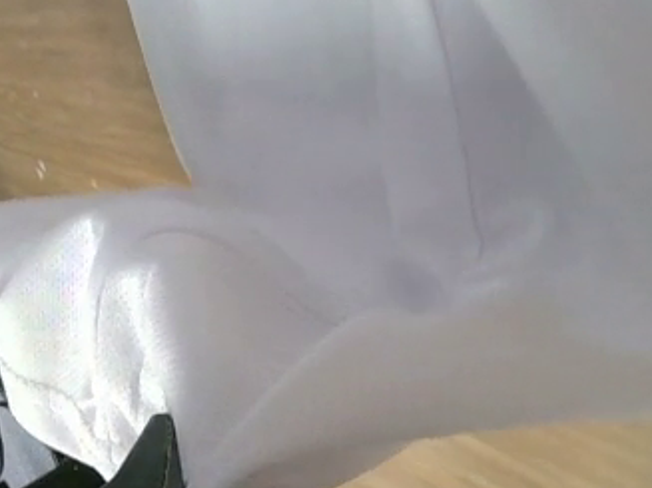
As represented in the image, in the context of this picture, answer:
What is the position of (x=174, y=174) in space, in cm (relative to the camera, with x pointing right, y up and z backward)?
(-6.5, 3.0, -33.6)

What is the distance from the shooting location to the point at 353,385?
0.142 meters

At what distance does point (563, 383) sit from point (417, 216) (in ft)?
0.223

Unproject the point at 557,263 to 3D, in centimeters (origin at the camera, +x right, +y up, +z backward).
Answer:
(5.4, -0.5, -19.4)

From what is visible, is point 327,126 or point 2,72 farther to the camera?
point 2,72

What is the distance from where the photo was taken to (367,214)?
0.787 ft

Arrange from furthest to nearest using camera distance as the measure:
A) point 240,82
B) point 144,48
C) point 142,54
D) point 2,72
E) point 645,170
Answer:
point 2,72
point 142,54
point 144,48
point 240,82
point 645,170

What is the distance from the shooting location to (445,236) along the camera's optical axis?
21.9cm

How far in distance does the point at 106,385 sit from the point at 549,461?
14.5 cm

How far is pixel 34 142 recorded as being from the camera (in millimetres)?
443

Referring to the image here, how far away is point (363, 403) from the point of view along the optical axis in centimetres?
14.1

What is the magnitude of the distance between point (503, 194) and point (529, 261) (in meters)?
0.020

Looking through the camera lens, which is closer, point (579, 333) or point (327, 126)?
point (579, 333)

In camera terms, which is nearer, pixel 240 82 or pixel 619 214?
pixel 619 214

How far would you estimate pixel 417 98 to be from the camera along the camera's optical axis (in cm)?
21.7

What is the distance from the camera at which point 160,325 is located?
0.148 m

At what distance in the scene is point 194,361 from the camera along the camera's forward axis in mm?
142

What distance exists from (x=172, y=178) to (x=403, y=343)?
0.205 m

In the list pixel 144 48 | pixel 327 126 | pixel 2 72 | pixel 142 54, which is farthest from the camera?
pixel 2 72

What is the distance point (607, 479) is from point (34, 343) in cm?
16.1

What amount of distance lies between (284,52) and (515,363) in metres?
0.127

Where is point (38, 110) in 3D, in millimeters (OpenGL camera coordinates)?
(-157, 74, -420)

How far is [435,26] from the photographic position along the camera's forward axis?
20.2 centimetres
